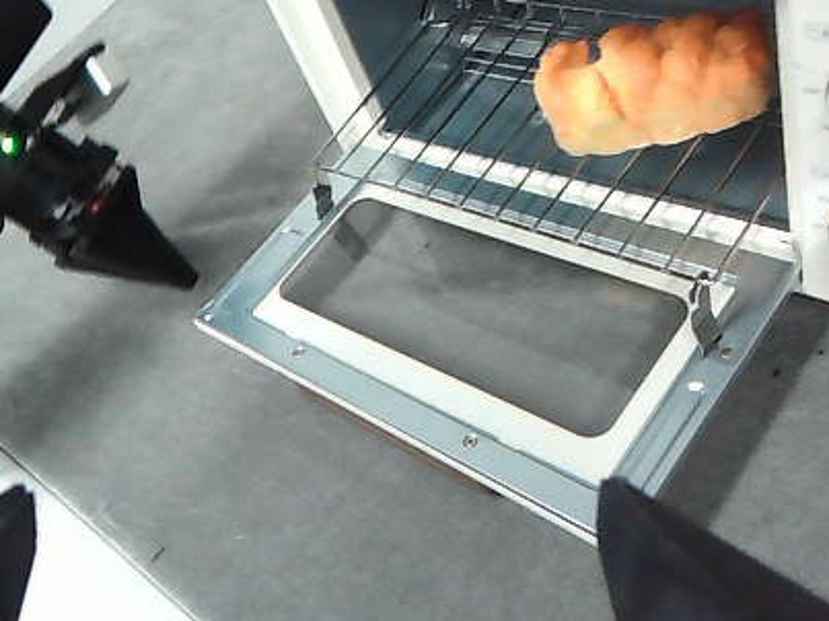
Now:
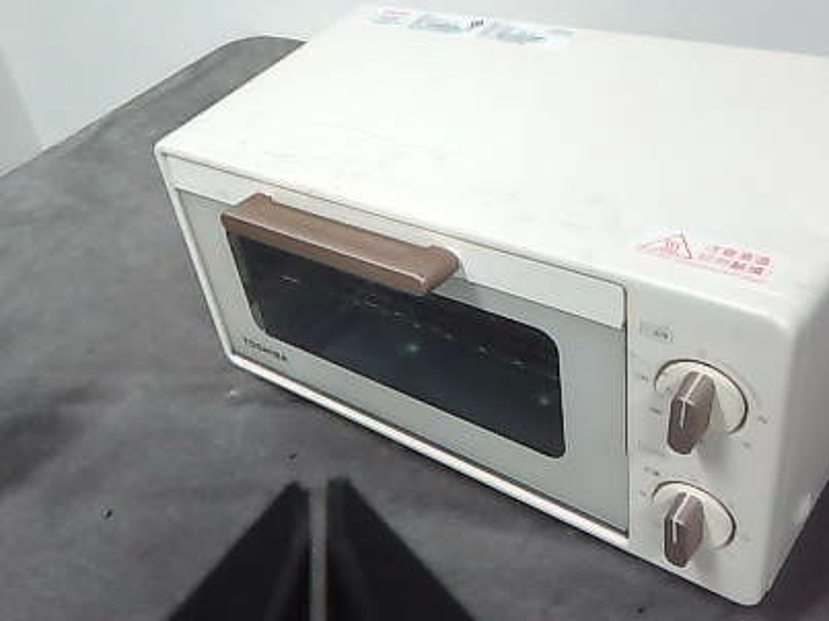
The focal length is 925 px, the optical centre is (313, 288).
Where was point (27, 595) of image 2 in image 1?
[189, 406]
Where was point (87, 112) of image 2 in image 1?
out of view
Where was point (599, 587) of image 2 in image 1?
[772, 335]
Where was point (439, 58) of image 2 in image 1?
out of view
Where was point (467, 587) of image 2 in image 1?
[625, 351]
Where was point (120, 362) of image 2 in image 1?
[243, 179]
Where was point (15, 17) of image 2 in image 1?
out of view
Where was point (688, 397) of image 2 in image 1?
out of view
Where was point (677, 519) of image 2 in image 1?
out of view
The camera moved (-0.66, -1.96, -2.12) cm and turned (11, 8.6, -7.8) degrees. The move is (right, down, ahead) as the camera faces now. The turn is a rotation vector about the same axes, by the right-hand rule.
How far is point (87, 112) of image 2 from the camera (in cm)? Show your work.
Same point in image 1: out of view, so can't triangulate
Estimated depth ≈ 158.4 cm
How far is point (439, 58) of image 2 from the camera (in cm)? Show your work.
Same point in image 1: out of view, so can't triangulate
Estimated depth ≈ 56.0 cm
